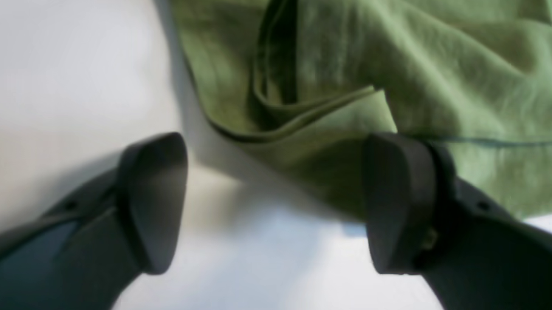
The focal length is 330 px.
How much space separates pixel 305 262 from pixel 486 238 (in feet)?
0.243

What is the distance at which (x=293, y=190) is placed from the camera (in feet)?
0.430

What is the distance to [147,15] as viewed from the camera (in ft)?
0.438

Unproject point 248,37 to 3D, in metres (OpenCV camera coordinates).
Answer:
(-0.011, -0.048, 0.138)

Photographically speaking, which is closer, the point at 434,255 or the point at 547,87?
the point at 434,255

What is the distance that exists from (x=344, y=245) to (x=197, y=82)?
3.41 inches

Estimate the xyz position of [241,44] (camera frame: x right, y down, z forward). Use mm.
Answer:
(-14, -44, 137)

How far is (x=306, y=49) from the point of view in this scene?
4.79 inches

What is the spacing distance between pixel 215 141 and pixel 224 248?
0.135 ft

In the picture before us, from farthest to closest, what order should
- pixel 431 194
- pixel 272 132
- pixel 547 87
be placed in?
pixel 547 87
pixel 272 132
pixel 431 194

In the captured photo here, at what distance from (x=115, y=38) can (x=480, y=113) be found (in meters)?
0.148

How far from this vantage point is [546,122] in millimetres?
149

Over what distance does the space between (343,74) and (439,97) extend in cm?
3.8

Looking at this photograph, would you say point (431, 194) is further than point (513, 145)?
No

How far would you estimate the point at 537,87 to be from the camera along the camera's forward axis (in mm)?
145

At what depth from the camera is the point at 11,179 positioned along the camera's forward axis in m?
0.116

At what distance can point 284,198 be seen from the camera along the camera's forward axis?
130mm

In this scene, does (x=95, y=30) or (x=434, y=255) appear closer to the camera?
(x=434, y=255)

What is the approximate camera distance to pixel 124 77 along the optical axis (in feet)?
0.418

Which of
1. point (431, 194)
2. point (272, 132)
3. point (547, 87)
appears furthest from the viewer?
point (547, 87)

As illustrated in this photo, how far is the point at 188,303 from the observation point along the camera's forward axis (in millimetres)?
117

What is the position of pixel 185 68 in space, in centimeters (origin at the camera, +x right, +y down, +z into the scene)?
(-3.5, -3.3, 13.2)

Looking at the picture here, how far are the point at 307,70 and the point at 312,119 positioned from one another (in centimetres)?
2.9
